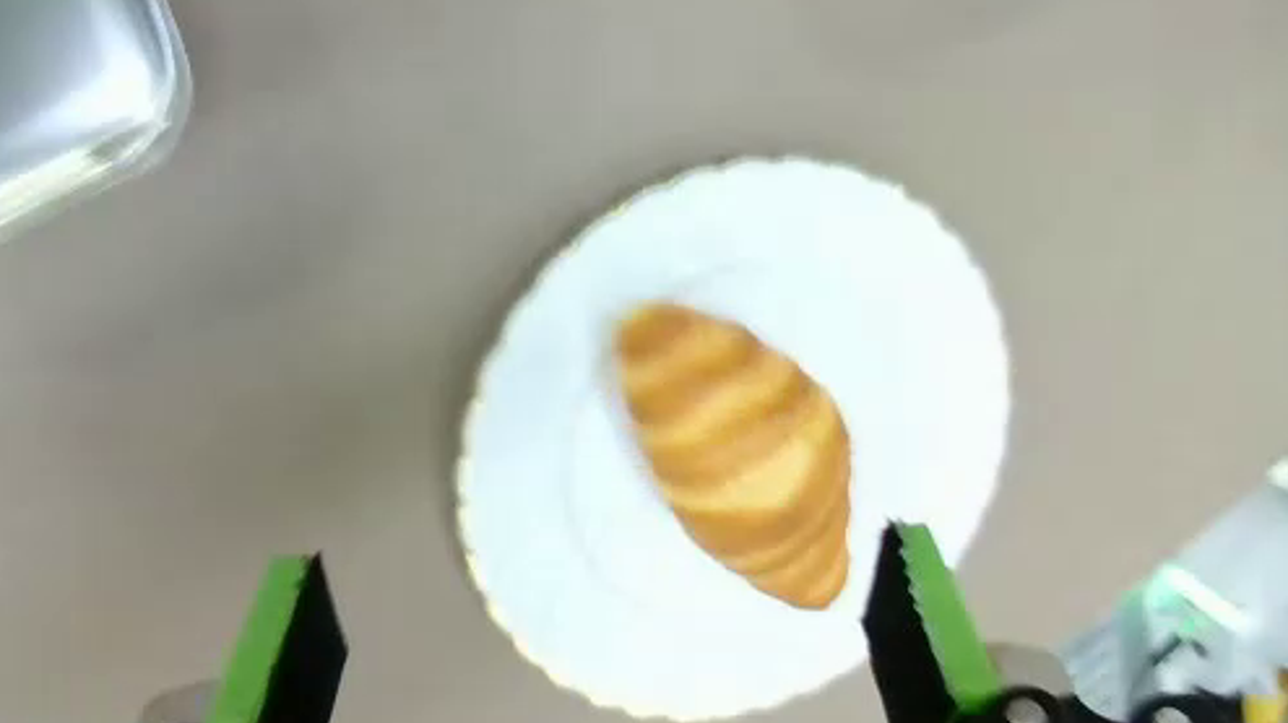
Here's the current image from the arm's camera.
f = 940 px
Would you mind estimating how wide the golden-brown croissant is?
1) 0.040 metres 2) 0.068 metres
Answer:
2) 0.068 metres
how far away is the round white plate from the camera in this shot
1) 0.326 metres 2) 0.572 metres
Answer:
1) 0.326 metres
The golden-brown croissant @ x=737, y=448 to the round white plate @ x=555, y=534, how far?
1) 0.137 metres 2) 0.073 metres
Answer:
2) 0.073 metres
